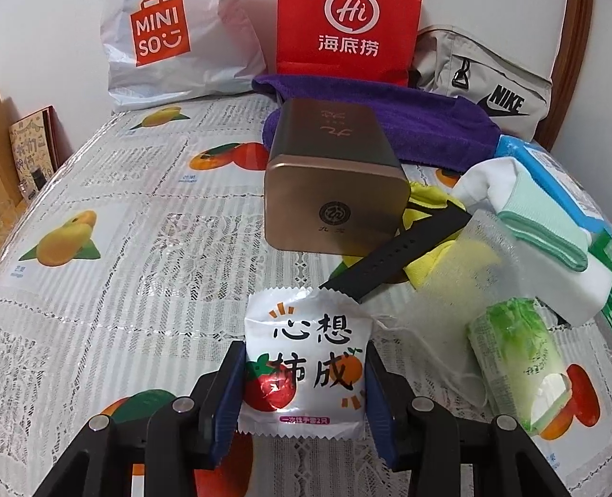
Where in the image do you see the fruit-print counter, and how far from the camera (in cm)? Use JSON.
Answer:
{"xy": [116, 211], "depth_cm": 20.3}

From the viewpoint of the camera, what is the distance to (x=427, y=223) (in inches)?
7.08

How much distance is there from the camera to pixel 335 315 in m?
0.108

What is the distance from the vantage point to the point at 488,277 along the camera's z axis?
0.507 feet

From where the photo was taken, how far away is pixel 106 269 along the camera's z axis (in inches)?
6.41

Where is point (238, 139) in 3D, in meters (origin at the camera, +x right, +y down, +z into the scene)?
(-0.070, -0.117, 0.291)

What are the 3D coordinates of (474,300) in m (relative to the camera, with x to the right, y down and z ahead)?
(0.102, 0.030, 0.155)

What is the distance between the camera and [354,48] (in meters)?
0.392

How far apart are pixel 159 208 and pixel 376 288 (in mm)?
171

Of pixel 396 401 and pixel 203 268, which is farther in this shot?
pixel 203 268

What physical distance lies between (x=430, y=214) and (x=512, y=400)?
0.472 feet

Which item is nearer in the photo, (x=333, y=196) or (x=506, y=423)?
(x=506, y=423)

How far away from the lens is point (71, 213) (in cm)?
20.0

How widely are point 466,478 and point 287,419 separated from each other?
4.03 inches

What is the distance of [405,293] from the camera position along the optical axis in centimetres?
17.1

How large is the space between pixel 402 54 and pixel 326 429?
52.0 cm

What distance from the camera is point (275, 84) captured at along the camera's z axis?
32.3cm

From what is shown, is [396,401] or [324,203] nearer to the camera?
[396,401]
